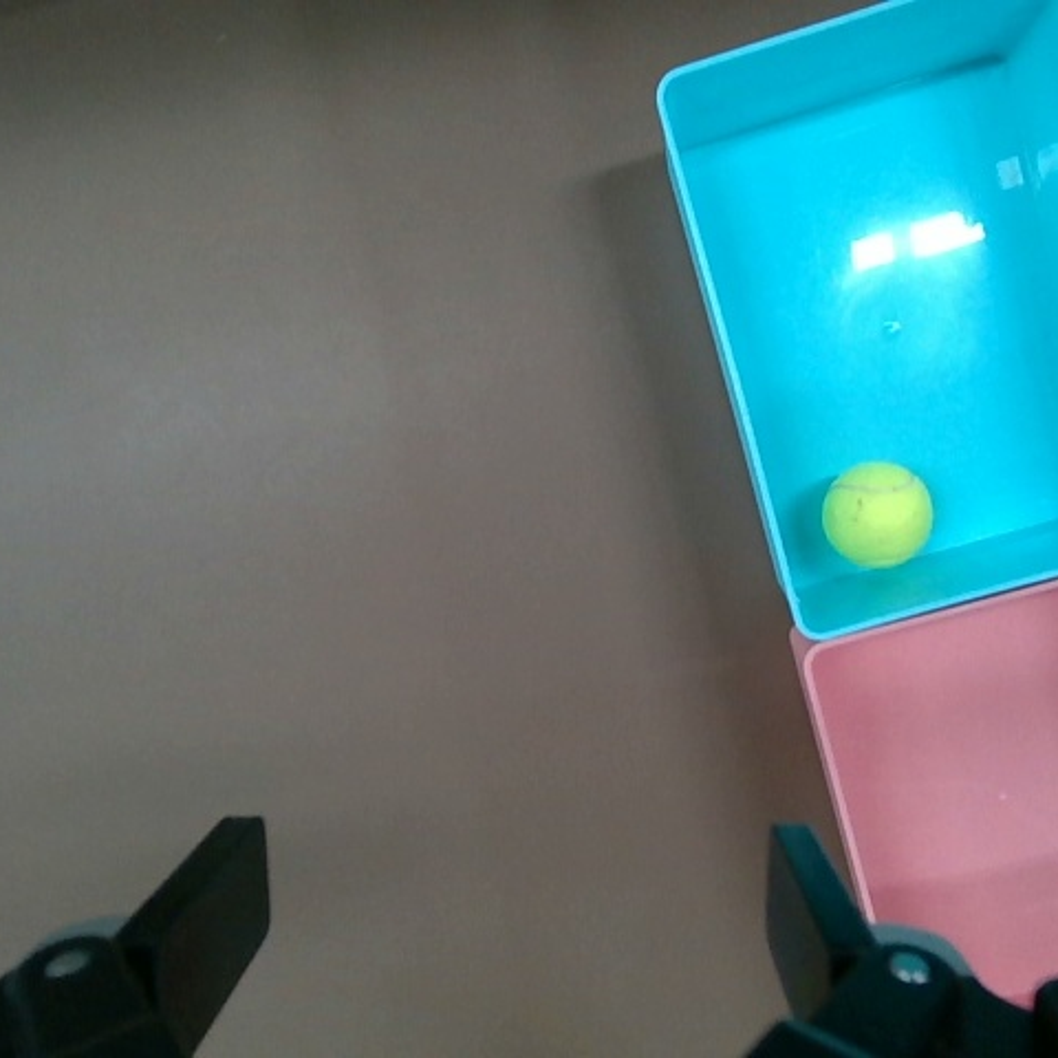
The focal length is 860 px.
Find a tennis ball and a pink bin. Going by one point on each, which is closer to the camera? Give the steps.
Tennis ball: at (876, 516), depth ≈ 51.2 cm
Pink bin: at (1048, 754), depth ≈ 57.6 cm
Compare the depths: 51.2 < 57.6
Closer: tennis ball
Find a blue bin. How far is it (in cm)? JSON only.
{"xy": [915, 181], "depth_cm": 54.6}
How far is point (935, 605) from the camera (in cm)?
47.3
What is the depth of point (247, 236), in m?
0.571
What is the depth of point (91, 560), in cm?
59.8
